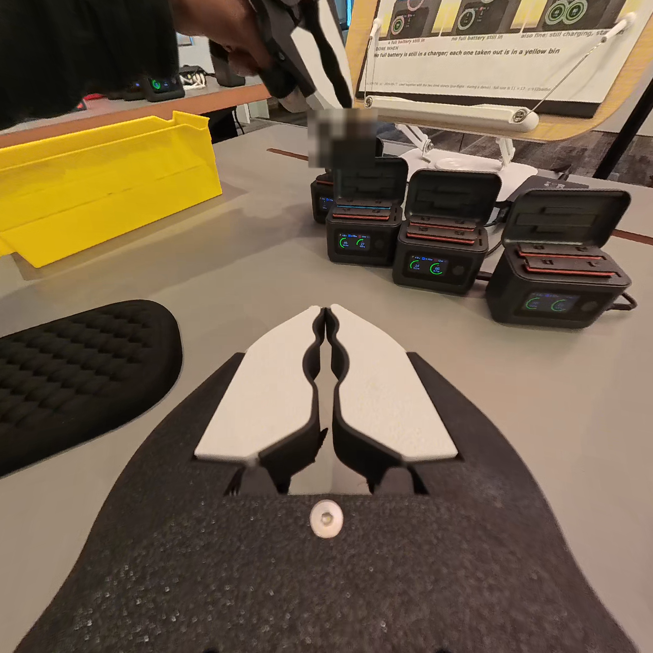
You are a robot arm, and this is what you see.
Operator: i need the depth for pixel (78, 14)
Give it in inches.
Robot: Estimated at 7.6 in.
Operator: Judging from the image, how far is pixel (123, 23) from pixel (78, 14)? Give it in inches.
Robot: Approximately 1.1 in.
Operator: Please estimate how far pixel (29, 626) lies from pixel (207, 53). Give it in inches.
Robot: Around 190.5 in.
Operator: Roughly how far is pixel (573, 42) from pixel (76, 517) in the actual scene? Give it in inches.
Robot: 21.5 in or so.
Operator: Which one is closer to the lens, pixel (207, 53) or pixel (29, 626), in this image?
Robot: Pretty sure it's pixel (29, 626).
Operator: Compare the depth of pixel (123, 23) and pixel (546, 474); which is closer to the camera?
Robot: Going with pixel (546, 474).
